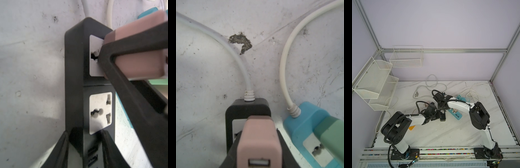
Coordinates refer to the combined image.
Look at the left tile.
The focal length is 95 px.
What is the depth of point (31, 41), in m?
0.081
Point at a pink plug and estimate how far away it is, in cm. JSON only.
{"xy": [141, 64], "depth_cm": 6.1}
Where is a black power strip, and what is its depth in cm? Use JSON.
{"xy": [74, 81], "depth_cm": 8.9}
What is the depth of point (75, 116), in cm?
8.9
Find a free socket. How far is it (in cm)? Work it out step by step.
Position in the image: (97, 100)
Edge pixels: (100, 93), (100, 129)
Span in the image = 129 − 93 = 36 px
Physical span ≈ 3.4 cm
Depth = focal length × physical span / span in the image = 95 × 3.4 / 36 = 9.0 cm
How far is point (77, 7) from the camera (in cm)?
10.9
